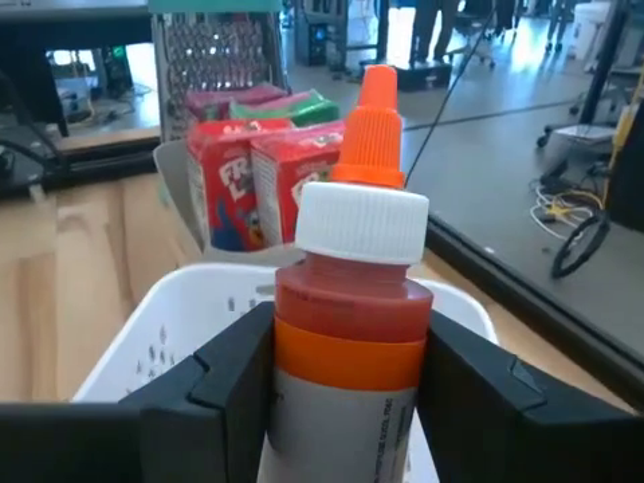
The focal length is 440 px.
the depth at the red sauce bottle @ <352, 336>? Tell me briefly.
It's about 8.2 cm away.
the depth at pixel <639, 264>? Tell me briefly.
It's about 179.7 cm away.
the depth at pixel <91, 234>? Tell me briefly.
It's about 39.3 cm away.
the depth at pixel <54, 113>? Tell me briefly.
It's about 77.1 cm away.
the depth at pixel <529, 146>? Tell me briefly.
It's about 291.4 cm away.
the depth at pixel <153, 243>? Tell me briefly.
It's about 38.3 cm away.
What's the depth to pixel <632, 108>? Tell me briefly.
The depth is 199.7 cm.
